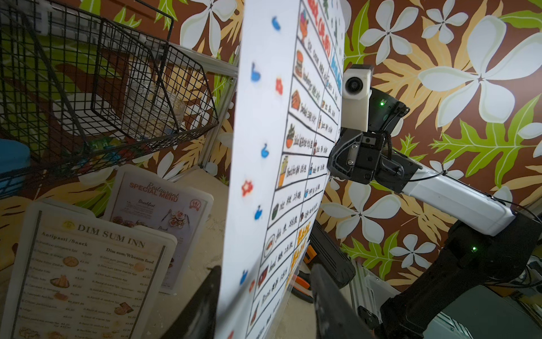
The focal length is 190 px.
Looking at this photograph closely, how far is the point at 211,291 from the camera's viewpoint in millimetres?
75

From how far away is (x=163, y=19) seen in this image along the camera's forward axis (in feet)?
1.159

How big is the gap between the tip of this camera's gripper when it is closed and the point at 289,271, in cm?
7.0

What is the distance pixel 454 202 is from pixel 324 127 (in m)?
0.345

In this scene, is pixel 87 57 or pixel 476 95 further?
pixel 476 95

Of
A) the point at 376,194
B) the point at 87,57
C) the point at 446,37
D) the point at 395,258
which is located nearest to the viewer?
the point at 87,57

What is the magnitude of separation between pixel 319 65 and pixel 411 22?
639mm

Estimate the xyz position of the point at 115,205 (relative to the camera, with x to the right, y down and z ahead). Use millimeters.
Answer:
(-273, 63, 336)

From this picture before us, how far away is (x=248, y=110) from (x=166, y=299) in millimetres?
473

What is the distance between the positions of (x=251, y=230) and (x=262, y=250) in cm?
2.1

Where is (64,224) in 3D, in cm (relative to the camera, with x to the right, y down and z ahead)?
(-25.0, 6.5, 23.0)

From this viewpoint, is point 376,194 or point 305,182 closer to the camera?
point 305,182

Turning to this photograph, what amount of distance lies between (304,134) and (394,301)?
599mm

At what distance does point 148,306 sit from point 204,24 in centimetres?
54.5

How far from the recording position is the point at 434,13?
1.675 feet

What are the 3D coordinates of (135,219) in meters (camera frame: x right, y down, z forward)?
(-0.247, 0.090, 0.347)

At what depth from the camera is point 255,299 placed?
10.2 cm

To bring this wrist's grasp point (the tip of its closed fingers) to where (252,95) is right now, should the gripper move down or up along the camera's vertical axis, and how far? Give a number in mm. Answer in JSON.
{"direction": "up", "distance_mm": 72}

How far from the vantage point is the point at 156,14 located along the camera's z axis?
339mm

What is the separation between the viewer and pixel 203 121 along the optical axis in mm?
701

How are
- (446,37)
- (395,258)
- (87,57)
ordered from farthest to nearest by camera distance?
(395,258) > (446,37) > (87,57)

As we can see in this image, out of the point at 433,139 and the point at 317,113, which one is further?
the point at 433,139

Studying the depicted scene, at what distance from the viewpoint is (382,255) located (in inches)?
30.13

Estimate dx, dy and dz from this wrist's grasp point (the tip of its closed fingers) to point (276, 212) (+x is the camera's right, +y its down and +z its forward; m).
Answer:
(0.003, -0.029, 0.005)

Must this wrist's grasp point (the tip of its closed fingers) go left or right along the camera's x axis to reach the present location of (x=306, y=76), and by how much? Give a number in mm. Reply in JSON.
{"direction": "right", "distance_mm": 19}

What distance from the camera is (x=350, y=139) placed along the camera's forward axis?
0.244 metres

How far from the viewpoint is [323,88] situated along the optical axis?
0.427 ft
